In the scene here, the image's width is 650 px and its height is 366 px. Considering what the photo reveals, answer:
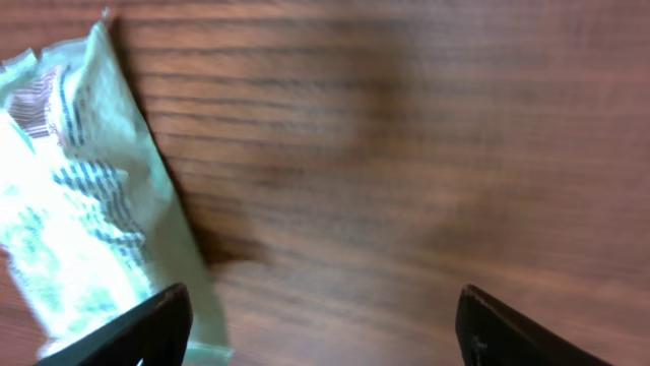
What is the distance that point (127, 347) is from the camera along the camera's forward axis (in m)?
0.07

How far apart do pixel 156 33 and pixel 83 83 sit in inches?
1.15

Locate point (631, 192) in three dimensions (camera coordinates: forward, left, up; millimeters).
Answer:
(111, -106, -4)

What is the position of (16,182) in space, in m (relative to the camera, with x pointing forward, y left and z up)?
(0.109, 0.102, 0.000)

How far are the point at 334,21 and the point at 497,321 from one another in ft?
0.32

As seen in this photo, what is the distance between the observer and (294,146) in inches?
4.74

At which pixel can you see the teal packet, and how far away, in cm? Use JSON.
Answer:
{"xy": [70, 203], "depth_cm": 10.7}

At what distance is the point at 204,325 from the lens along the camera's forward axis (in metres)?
0.14

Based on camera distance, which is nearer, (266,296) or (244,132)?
(244,132)

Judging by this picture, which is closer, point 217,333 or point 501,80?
point 501,80

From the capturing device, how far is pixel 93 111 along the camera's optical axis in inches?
4.22

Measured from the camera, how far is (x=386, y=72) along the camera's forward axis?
10.9 cm

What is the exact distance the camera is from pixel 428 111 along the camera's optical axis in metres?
0.11

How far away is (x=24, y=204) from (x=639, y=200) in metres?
0.21

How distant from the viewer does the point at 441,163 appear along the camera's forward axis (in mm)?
116

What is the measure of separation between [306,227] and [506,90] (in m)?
0.09

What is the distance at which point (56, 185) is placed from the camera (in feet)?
0.34
